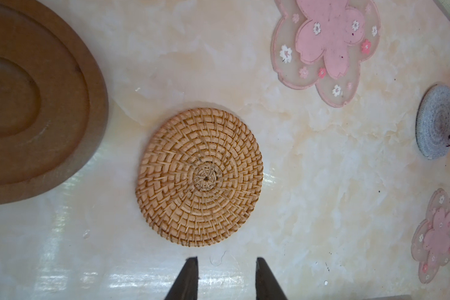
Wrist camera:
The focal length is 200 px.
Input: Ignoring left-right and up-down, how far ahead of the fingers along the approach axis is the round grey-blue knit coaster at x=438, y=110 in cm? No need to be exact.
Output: 23
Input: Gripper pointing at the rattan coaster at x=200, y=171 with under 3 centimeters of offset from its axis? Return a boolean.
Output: True
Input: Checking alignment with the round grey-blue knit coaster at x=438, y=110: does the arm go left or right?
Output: right
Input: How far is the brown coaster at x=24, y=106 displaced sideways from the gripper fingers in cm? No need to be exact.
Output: left 11
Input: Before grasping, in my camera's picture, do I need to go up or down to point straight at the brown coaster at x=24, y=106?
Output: up
